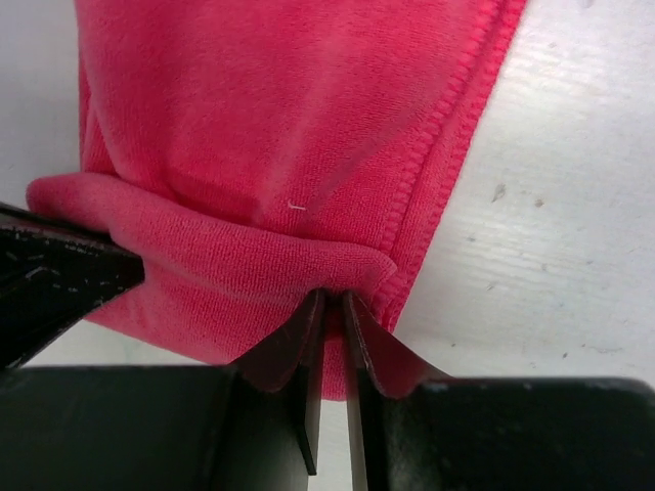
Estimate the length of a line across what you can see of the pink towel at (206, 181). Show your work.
Physical span ≈ 15.4 cm
Edges: (36, 181), (454, 181)
Span in the image = 454 - 36 = 418 px
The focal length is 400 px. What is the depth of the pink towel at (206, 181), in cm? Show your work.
Depth = focal length * physical span / span in the image = 400 * 15.4 / 418 = 14.7 cm
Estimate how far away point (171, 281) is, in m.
0.159
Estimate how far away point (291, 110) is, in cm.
13.8
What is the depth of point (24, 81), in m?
0.160
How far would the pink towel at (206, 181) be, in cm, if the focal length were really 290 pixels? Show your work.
Depth = focal length * physical span / span in the image = 290 * 15.4 / 418 = 10.7 cm
